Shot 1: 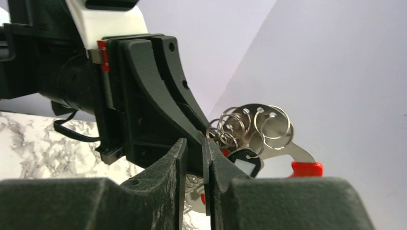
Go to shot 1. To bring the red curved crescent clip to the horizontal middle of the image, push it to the left.
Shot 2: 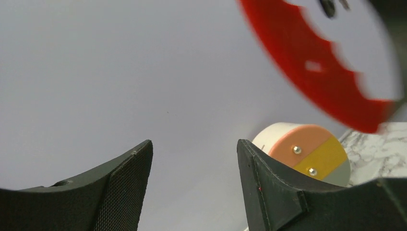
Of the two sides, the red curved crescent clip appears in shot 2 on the right.
